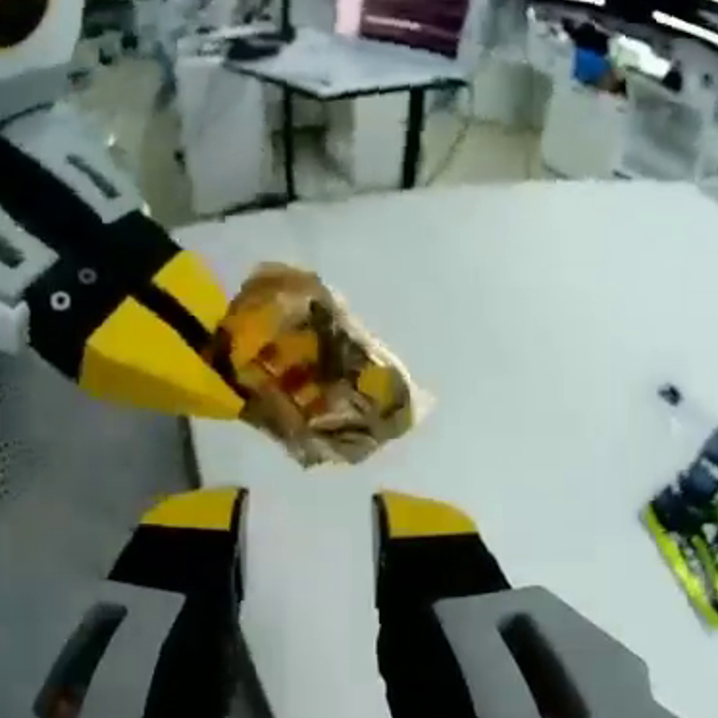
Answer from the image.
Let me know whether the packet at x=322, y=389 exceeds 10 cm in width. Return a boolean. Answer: False
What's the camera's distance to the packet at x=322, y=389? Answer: About 10.6 cm.
